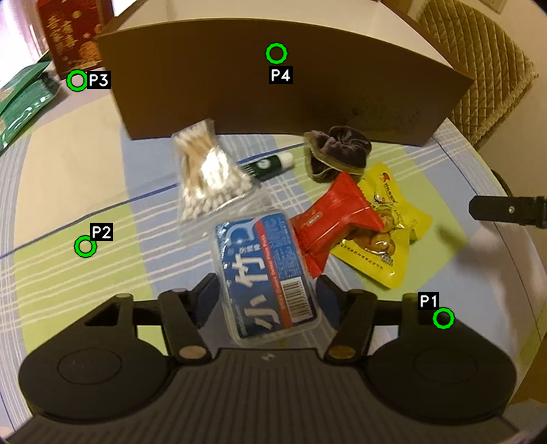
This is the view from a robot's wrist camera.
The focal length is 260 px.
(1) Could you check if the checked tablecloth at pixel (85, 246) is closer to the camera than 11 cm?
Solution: No
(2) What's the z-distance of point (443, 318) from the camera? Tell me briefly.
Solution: About 6.7 cm.
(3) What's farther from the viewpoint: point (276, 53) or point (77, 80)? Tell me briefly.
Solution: Point (77, 80).
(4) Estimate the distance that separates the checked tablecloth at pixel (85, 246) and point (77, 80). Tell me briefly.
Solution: ~28.7 cm
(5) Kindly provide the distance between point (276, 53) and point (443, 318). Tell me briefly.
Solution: ~18.7 cm
